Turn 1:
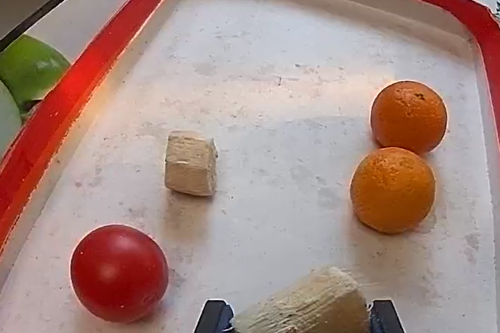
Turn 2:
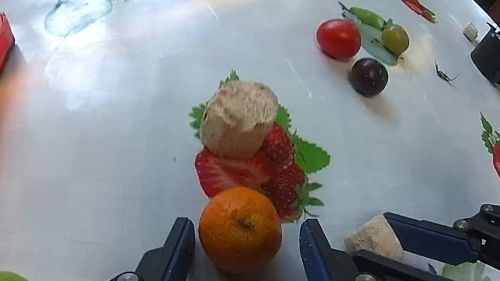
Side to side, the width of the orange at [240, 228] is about 1.3 in.
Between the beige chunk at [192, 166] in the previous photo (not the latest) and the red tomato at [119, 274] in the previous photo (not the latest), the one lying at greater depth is the beige chunk.
